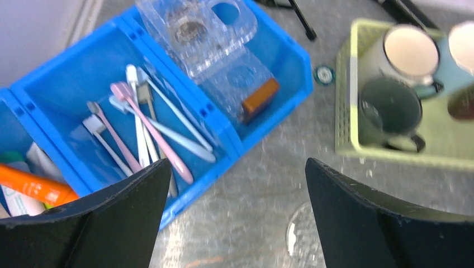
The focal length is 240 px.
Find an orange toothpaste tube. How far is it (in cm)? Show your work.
Pixel: (50, 192)
Edges: (33, 197), (40, 177)
Apparent size = √((40 − 33)² + (197 − 177)²) = 21 px
True size ≈ 2.5 cm
Depth = focal length × true size / apparent size = 240 × 2.5 / 21 = 28.6 cm
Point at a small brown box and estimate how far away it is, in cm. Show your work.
Pixel: (255, 103)
Edges: (243, 114), (278, 83)
Apparent size = √((278 − 243)² + (114 − 83)²) = 47 px
True size ≈ 6.5 cm
Depth = focal length × true size / apparent size = 240 × 6.5 / 47 = 33.2 cm
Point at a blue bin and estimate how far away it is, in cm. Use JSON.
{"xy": [272, 46], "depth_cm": 34.3}
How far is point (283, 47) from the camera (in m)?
0.330
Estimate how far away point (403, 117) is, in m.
0.352
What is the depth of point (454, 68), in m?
0.339
